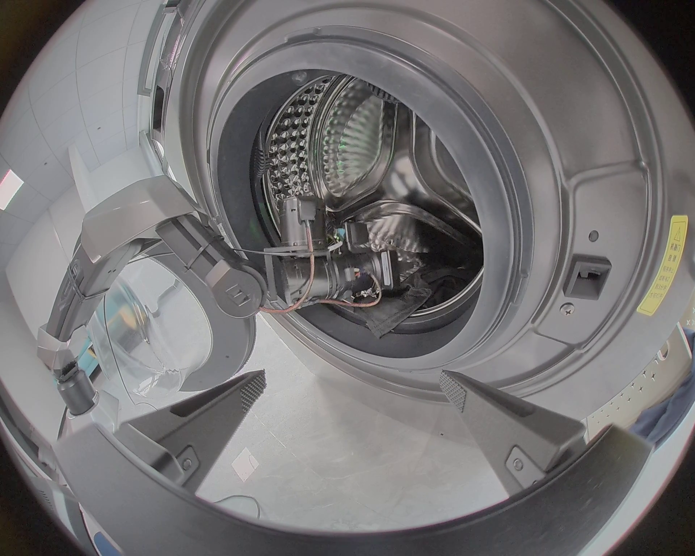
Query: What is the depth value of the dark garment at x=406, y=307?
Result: The depth is 26.8 cm.
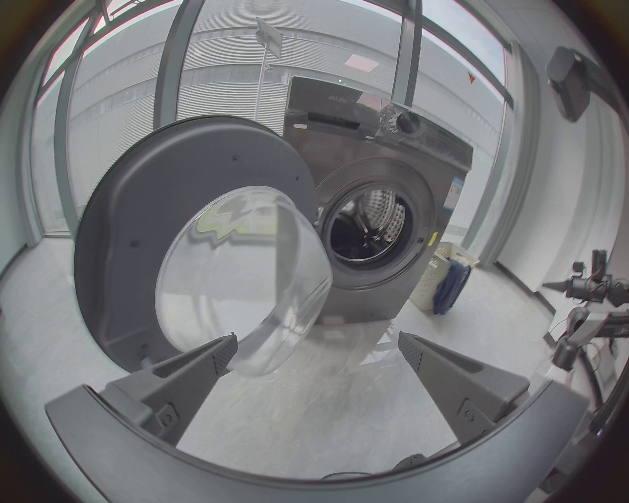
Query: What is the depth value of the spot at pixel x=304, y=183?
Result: The depth is 29.4 cm.
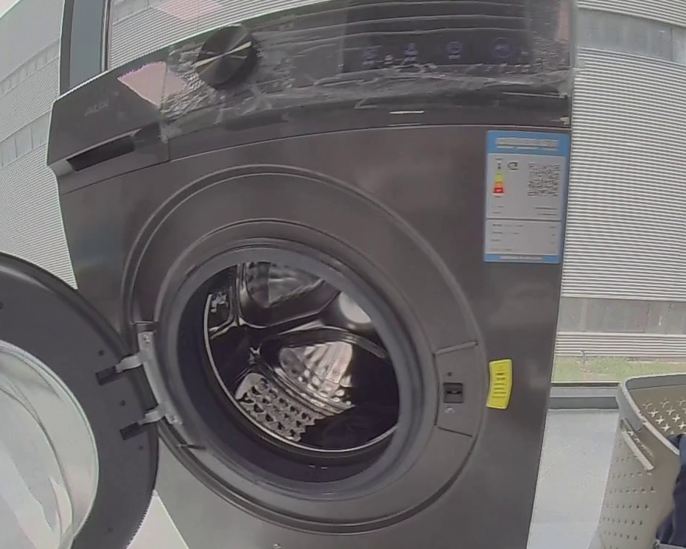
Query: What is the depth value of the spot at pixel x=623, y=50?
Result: The depth is 82.3 cm.
